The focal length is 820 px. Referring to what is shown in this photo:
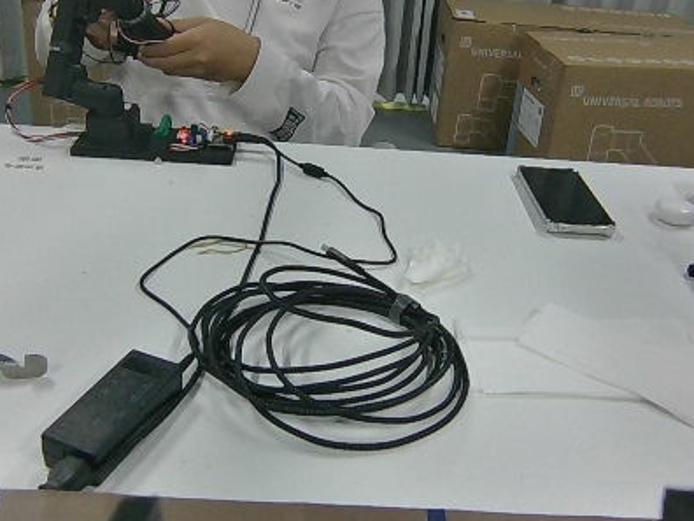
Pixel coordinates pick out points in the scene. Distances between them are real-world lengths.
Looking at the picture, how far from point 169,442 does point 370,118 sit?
883 mm

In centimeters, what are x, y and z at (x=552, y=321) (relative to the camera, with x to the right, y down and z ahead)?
(18.9, 5.6, 75.3)

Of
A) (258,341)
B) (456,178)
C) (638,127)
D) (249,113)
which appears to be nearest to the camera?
(258,341)

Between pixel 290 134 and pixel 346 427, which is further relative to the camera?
pixel 290 134

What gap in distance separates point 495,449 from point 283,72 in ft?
2.592

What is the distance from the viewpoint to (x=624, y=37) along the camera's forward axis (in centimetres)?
273.2

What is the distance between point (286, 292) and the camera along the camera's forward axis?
0.744 m

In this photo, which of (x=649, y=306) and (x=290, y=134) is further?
(x=290, y=134)

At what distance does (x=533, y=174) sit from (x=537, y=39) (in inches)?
69.73

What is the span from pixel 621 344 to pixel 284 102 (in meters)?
0.704

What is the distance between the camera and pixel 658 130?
100.07 inches

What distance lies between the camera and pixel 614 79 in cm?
244.2

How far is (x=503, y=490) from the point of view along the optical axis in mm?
575

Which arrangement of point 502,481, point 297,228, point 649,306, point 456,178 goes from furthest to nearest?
1. point 456,178
2. point 297,228
3. point 649,306
4. point 502,481

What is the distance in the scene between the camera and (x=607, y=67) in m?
2.422

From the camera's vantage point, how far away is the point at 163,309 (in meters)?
0.730

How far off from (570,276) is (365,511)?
45.3 centimetres

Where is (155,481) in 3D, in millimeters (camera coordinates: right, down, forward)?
(-129, 148, 556)

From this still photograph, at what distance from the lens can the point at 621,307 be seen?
78.3 centimetres

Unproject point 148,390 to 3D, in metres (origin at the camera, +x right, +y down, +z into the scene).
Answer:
(-0.143, 0.093, 0.591)

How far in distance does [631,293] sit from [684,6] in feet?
9.180

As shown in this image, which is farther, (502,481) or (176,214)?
(176,214)

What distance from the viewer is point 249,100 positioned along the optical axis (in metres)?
1.225
